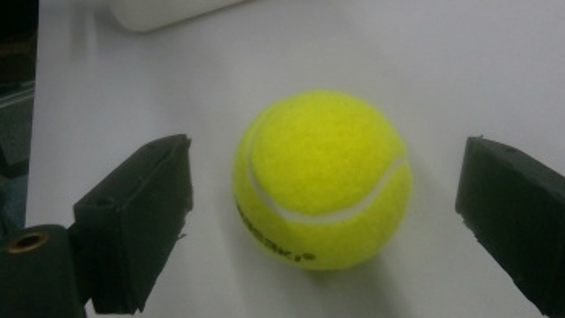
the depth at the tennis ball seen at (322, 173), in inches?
~4.1 inches
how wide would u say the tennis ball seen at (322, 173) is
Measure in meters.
~0.059 meters
